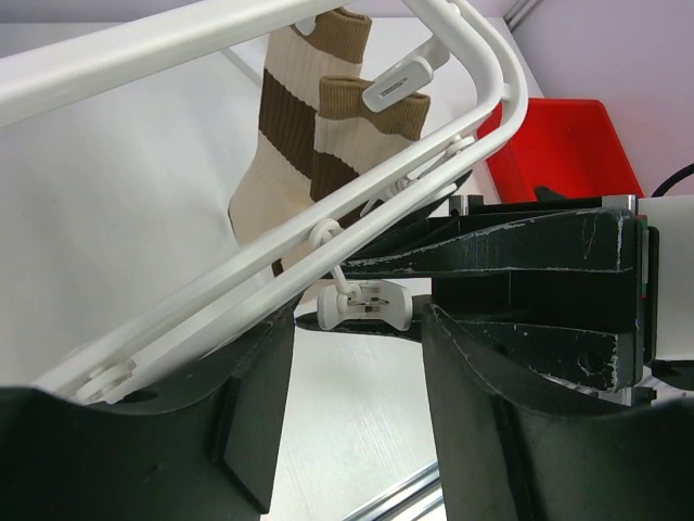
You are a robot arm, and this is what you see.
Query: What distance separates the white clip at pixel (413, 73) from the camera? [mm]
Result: 196 millimetres
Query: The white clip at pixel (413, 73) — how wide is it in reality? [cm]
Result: 1.5 centimetres
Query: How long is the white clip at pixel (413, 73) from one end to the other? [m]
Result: 0.045 metres
